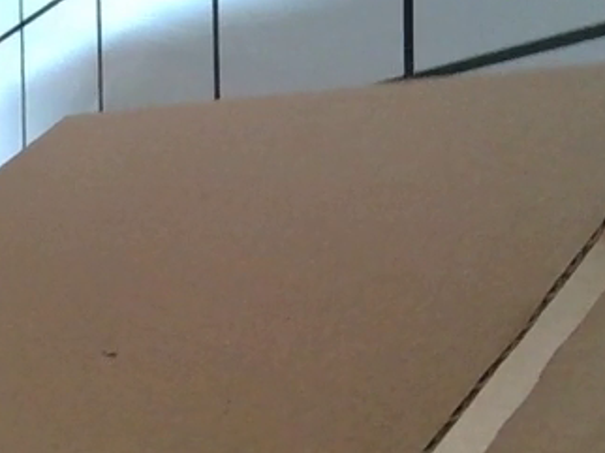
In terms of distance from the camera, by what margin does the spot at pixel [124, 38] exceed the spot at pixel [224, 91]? 2.3 inches
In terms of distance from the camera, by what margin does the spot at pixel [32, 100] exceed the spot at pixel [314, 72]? 6.8 inches
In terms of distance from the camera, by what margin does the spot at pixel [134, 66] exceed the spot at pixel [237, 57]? 2.2 inches
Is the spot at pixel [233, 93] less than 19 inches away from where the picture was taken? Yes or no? yes
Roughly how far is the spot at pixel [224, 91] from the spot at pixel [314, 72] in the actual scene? 2.1 inches
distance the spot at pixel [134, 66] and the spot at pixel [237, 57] 3.2 inches
